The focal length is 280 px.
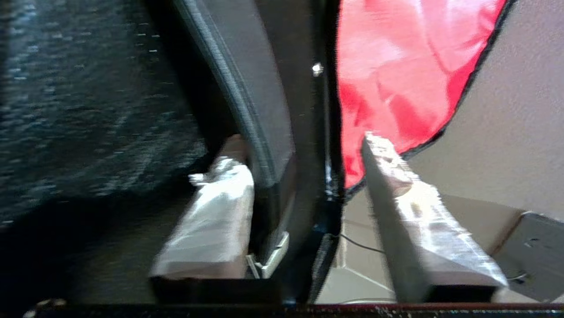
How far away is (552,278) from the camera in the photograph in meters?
0.401

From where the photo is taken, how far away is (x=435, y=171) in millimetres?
430

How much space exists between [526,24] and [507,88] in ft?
0.212

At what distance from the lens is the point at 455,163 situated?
0.396 metres

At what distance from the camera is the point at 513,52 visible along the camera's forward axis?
0.893ft

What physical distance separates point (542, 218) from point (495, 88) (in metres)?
0.191

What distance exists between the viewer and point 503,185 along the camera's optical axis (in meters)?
0.367

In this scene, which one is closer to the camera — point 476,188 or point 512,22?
point 512,22

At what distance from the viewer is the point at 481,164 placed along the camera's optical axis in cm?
37.0

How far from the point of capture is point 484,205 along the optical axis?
40.7 centimetres

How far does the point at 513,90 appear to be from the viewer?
292mm

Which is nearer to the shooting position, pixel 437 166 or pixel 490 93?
pixel 490 93

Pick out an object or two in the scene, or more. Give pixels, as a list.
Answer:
- case (264,110)

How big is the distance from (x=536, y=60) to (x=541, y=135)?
0.281 feet

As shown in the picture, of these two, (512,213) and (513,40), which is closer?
(513,40)

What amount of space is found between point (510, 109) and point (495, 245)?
24.6cm

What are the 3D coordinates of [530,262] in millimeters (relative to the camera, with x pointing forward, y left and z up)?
(411, -367, -150)

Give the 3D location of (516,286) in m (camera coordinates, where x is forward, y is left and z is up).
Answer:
(0.457, -0.385, -0.207)
